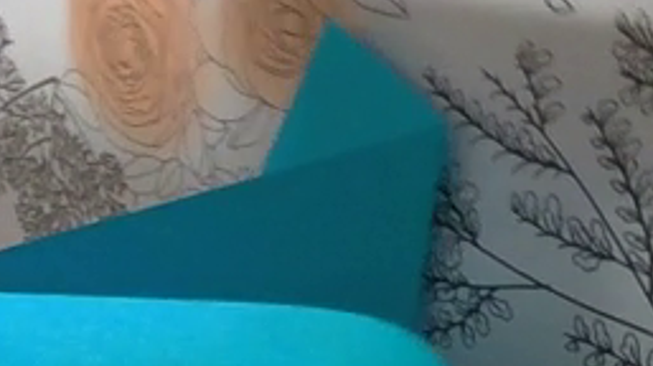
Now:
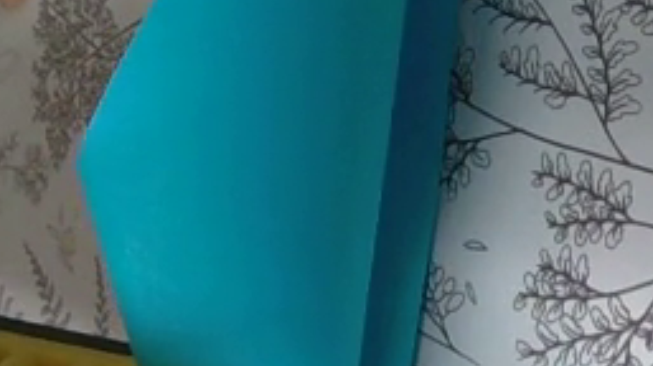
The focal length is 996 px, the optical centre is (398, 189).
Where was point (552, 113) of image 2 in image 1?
[584, 274]
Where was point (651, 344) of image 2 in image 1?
out of view
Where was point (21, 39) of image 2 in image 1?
out of view
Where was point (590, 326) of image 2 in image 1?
out of view
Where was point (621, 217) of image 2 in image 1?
out of view
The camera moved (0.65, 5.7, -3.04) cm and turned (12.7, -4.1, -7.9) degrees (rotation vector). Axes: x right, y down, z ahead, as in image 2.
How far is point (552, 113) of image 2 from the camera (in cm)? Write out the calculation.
In image 1: (584, 274)
Lens distortion: small
Corrected for the turn = (584, 274) rotated by (-12.7, 4.1, 7.9) degrees = (640, 539)
Disparity in y = 539 - 113 = 426 px
Pixels from centre = 539 - 189 = 350 px
Depth = (focal length * move down - pixels from centre * move ahead) / disparity = (996 * 5.7 - 350 * (-3.04)) / 426 = (5677.2 - (-1064)) / 426 = 6741.2 / 426 = 15.8 cm
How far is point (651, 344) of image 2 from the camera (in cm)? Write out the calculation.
In image 1: out of view, so can't triangulate
Depth by eye ≈ 14.5 cm
